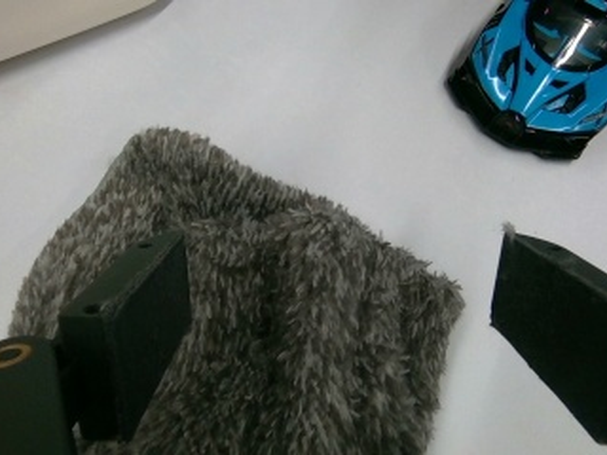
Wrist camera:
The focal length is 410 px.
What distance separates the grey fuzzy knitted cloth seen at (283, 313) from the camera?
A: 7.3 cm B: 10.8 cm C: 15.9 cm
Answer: B
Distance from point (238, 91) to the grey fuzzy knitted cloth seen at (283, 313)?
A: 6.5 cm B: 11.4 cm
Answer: B
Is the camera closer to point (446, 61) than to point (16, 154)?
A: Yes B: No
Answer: B
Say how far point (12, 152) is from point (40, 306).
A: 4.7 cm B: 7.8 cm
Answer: B
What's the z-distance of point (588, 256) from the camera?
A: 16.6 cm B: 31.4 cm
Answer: A
